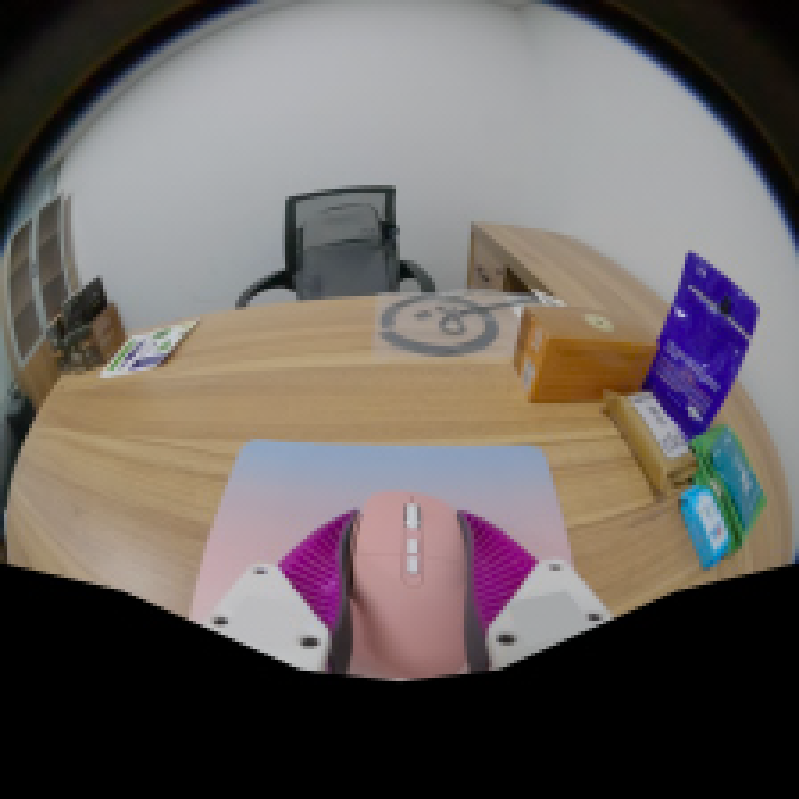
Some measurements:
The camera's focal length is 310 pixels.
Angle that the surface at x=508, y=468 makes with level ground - 0 deg
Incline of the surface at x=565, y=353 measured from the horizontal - 87 deg
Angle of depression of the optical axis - 42 deg
